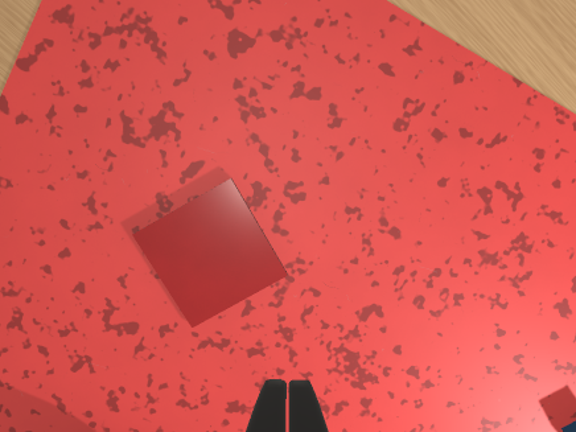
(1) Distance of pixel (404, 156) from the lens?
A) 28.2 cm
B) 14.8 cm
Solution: A
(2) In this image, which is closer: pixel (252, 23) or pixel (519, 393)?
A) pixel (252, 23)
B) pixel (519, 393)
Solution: A
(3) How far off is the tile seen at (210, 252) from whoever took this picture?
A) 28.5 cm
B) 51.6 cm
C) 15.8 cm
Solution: A
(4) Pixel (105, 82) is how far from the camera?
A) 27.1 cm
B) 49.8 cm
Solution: A
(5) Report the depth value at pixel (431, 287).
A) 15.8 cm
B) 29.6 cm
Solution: B
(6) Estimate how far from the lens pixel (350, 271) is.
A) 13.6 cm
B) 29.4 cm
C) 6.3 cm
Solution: B
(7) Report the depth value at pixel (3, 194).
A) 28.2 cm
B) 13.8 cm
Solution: A
